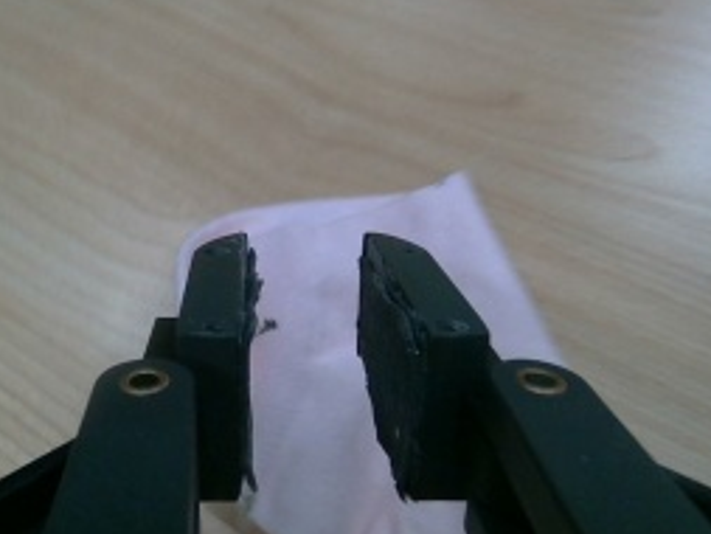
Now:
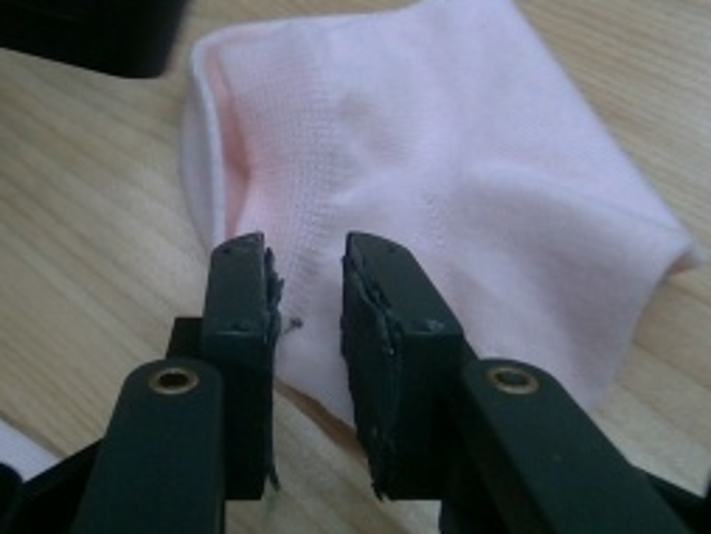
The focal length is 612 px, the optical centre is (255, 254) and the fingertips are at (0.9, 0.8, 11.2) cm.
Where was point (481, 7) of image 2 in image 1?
[451, 208]
